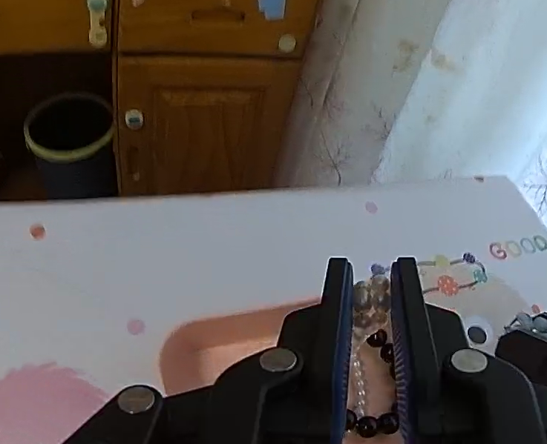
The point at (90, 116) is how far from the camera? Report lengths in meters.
I'd estimate 1.052 meters.
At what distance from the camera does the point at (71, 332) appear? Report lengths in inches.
I'd say 11.4 inches.
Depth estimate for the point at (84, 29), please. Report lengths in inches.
About 24.9 inches.
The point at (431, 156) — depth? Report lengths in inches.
Estimated at 20.6 inches.
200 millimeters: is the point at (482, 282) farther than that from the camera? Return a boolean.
true
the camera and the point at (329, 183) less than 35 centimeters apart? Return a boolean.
false
